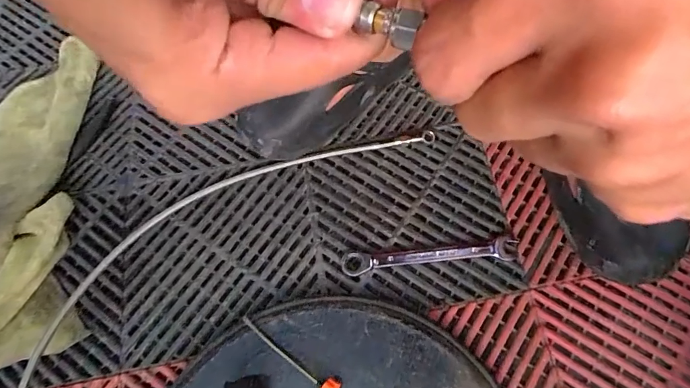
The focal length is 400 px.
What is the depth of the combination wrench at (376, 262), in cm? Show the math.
Edges: (341, 265), (516, 247)
True span across the view ≈ 17.6 cm
Apparent span = √((516 - 341)² + (265 - 247)²) = 176 px
Depth = focal length · true span / apparent span = 400 · 17.6 / 176 = 40.0 cm
